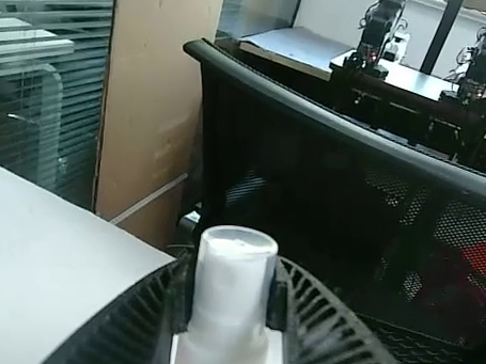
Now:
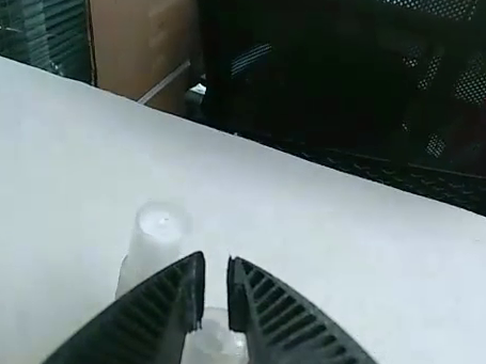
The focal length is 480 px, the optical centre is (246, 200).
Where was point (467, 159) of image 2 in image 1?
[434, 322]
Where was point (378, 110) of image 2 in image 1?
[356, 265]
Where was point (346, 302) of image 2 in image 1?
out of view
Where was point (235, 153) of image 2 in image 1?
hidden
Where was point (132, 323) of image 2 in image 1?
on the gripper
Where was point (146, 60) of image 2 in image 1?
[148, 169]
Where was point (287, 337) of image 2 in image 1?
on the gripper
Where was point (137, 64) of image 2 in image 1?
[139, 172]
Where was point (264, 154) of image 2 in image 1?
hidden
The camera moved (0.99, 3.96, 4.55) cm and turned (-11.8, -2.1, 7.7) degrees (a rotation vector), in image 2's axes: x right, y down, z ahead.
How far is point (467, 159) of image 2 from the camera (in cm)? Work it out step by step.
In image 1: (434, 322)
Lens distortion: small
With the camera's turn undone = (434, 322) rotated by (11.8, 2.1, -7.7) degrees = (458, 195)
Disparity in y = 195 - 159 = 36 px
Pixels from centre = 195 - 200 = -5 px
Depth = (focal length × move down - pixels from centre × move ahead) / disparity = (480 × 3.96 - (-5) × 4.55) / 36 = (1900.8 - (-22.75)) / 36 = 1923.55 / 36 = 53.4 cm
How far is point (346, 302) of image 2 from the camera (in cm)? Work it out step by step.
In image 1: out of view, so can't triangulate
Depth by eye ≈ 32.4 cm
